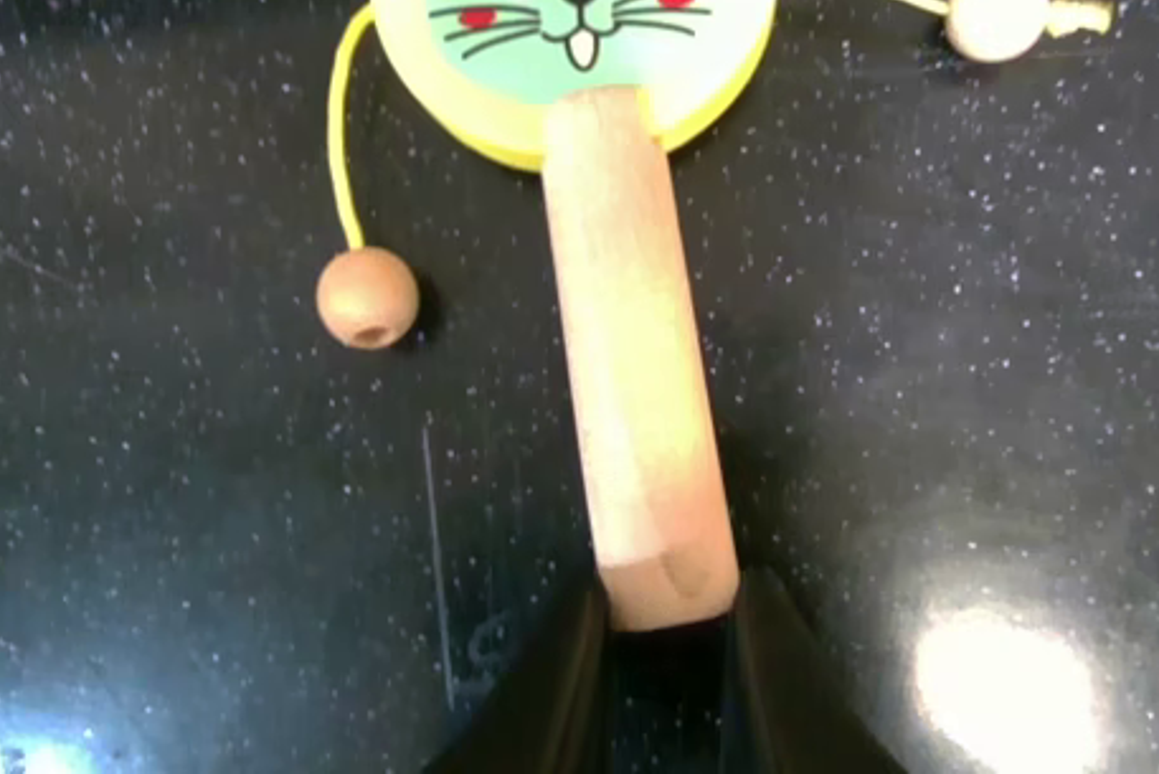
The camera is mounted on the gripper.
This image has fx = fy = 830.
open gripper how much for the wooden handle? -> 1.5 centimetres
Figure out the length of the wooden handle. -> 5.8 centimetres
